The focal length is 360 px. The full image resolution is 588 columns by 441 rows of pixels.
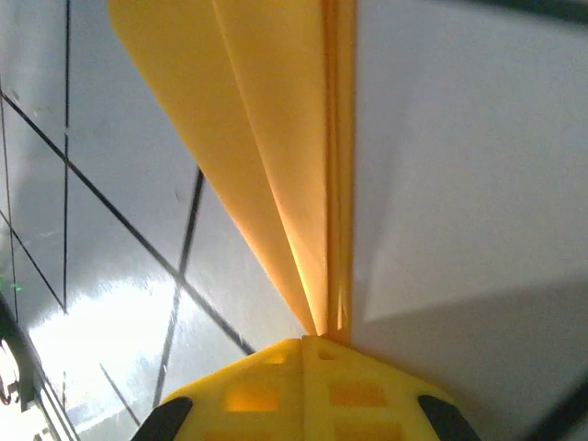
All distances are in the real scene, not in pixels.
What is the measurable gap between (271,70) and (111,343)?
163 mm

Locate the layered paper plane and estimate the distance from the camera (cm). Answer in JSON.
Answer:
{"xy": [276, 138], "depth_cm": 8.5}

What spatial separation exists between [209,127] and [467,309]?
0.253 ft

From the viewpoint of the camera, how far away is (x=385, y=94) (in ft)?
0.227

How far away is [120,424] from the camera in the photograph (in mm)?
194

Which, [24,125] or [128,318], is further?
[24,125]

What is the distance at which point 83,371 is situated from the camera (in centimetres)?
22.1

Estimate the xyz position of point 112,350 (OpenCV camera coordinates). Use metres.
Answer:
(-0.092, 0.064, 0.183)

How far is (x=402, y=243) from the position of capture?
72 mm

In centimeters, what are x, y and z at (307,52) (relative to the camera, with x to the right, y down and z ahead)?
(0.3, -3.6, 7.5)

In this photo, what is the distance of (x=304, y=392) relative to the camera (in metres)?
0.064

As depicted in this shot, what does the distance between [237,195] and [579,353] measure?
7.8cm

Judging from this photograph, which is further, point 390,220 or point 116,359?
point 116,359

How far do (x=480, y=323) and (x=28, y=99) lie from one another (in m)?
0.236

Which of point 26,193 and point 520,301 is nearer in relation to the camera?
point 520,301

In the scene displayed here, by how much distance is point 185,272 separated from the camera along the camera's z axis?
0.411 feet

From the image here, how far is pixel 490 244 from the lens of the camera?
0.062 meters

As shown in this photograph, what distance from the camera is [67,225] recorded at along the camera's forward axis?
0.192 m
